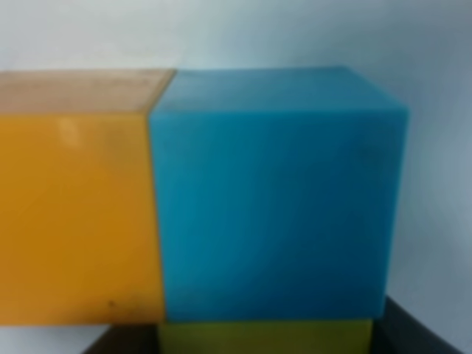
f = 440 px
Would a robot be mistaken if it reported that the blue block @ 277,162 appears right of the yellow block @ 79,252 in the camera image?

no

If a cursor moved straight across the picture from left to right, would it pass the blue block @ 277,162 before the yellow block @ 79,252?

no

Moving your eyes downward from the top of the picture, which do you hit first: the yellow block @ 79,252 or the blue block @ 277,162?

the blue block

